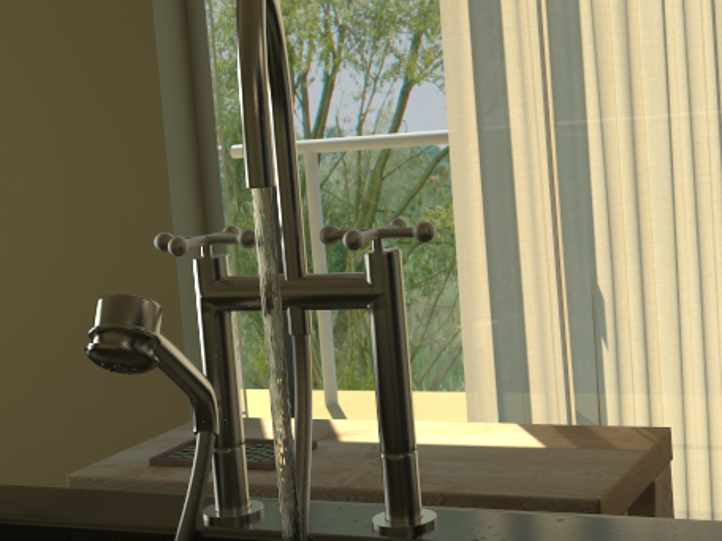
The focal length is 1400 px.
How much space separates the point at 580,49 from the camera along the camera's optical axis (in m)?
3.21

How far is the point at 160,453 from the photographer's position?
300 cm

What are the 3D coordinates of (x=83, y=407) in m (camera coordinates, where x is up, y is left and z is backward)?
(-0.39, 0.79, -4.03)

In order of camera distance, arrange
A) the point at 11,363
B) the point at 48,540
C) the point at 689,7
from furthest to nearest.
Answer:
the point at 11,363 > the point at 689,7 > the point at 48,540

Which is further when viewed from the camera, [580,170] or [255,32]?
[580,170]

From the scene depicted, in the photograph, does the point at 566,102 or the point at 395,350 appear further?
the point at 566,102

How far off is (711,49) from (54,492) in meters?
2.16

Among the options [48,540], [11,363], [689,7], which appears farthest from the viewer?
[11,363]

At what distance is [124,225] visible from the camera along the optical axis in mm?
3887

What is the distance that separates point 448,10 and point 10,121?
139 centimetres

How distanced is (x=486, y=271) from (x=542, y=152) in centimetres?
32

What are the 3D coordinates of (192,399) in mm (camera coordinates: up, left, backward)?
(-106, 139, -1170)

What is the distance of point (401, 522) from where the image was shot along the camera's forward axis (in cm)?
115

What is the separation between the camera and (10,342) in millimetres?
4117

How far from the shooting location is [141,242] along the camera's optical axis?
3.87 metres

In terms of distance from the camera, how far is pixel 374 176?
372 cm

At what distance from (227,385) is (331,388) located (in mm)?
2671

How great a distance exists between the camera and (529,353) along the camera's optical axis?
11.1 feet

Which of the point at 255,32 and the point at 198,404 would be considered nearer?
the point at 255,32

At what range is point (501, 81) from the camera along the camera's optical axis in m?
3.32

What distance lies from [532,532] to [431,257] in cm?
259

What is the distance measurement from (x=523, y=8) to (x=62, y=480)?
1.93 meters

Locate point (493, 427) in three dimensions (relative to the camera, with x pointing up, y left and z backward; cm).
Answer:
(-33, -28, -297)
